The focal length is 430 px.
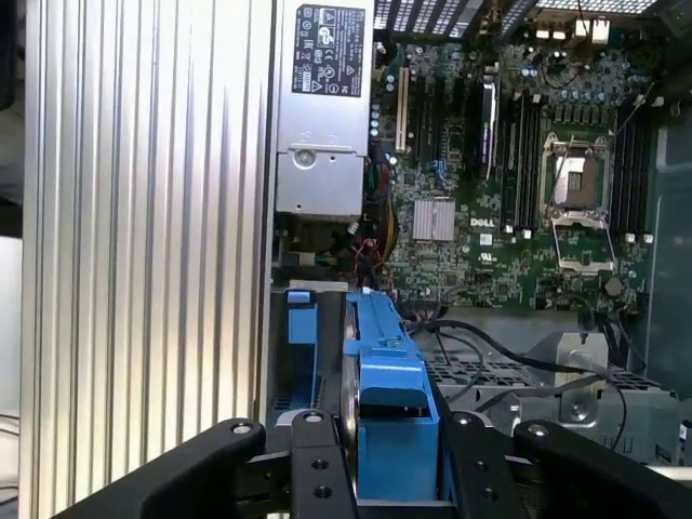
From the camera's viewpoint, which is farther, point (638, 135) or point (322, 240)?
point (638, 135)

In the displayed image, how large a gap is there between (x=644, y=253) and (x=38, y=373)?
2.254 feet

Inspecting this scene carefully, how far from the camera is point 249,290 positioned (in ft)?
1.565

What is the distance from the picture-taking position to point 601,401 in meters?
0.390

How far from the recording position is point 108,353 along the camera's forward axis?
47.4 cm

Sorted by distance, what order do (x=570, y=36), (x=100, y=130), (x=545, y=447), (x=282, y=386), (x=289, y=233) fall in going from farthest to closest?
(x=100, y=130), (x=570, y=36), (x=282, y=386), (x=289, y=233), (x=545, y=447)

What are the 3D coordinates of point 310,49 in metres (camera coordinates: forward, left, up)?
(0.305, 0.026, 0.155)

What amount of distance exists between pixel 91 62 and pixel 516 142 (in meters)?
0.466

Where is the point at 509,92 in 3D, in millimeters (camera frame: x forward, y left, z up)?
(450, -173, 183)

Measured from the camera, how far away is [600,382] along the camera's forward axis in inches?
15.25

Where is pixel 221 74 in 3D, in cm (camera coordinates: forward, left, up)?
(46.6, 13.8, 20.9)

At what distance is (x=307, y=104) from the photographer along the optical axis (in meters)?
0.306

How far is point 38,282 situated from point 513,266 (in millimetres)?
522

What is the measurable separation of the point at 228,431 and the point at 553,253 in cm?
44.3

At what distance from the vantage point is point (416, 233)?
45.2 cm

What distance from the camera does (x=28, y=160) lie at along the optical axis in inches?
18.10

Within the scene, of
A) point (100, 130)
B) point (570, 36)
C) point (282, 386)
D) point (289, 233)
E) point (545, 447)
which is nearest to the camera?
point (545, 447)

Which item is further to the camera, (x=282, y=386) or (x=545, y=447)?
(x=282, y=386)

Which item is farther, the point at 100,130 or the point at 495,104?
the point at 100,130

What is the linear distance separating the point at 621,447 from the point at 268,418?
1.058 ft

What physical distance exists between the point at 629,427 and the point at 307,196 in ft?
1.180

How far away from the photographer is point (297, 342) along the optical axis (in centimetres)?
32.3

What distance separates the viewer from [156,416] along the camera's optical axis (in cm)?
48.0
